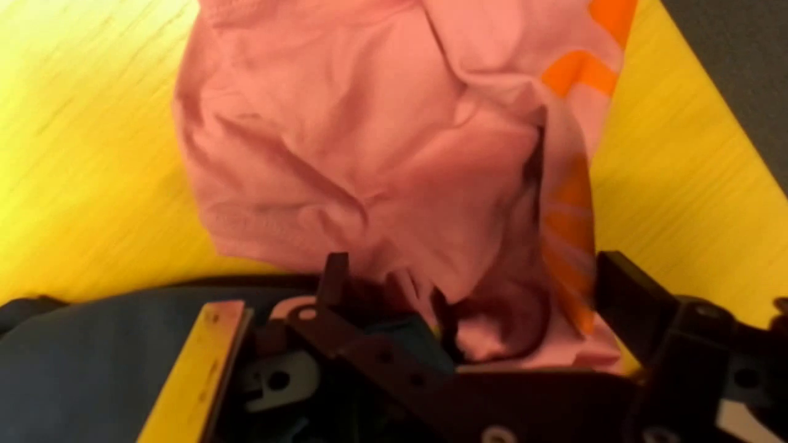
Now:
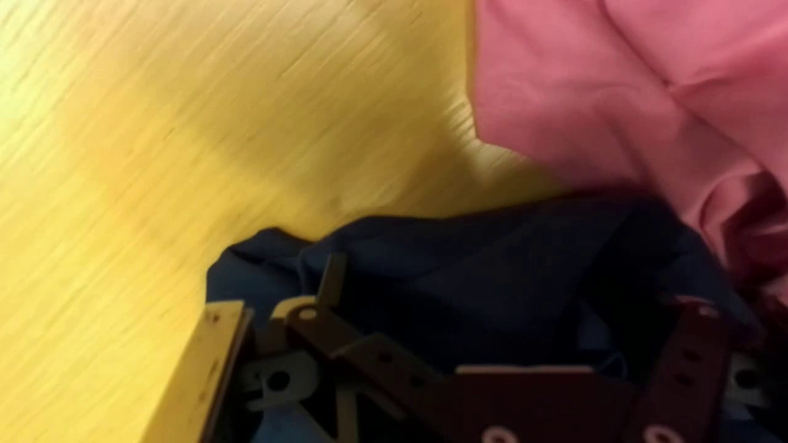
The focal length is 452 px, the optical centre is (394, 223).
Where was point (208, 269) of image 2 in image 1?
out of view
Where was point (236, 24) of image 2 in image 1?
out of view
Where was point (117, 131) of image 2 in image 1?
out of view
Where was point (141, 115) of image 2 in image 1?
out of view
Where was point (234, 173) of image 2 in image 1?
out of view
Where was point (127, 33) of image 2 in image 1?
out of view
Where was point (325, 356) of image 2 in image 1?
on the gripper
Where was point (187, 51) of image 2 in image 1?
out of view
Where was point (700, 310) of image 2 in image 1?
on the gripper
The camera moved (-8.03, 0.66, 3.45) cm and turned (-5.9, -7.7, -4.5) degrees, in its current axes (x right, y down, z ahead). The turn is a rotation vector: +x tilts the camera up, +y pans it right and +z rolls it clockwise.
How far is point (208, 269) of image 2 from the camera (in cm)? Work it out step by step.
In image 1: out of view, so can't triangulate
Depth ≈ 16.9 cm
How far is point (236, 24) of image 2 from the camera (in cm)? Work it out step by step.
In image 1: out of view, so can't triangulate
Depth ≈ 14.6 cm
